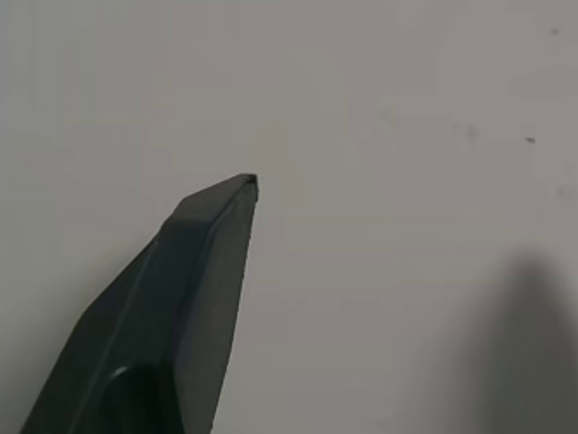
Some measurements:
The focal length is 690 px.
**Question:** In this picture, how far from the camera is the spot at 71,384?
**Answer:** 8.1cm.

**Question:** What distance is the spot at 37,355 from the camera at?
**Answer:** 15.7cm.

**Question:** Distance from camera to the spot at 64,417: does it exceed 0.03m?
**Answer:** yes

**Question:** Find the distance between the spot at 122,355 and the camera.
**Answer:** 8.4cm or so.

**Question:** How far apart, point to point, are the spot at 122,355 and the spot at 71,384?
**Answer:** I'd say 0.6cm.

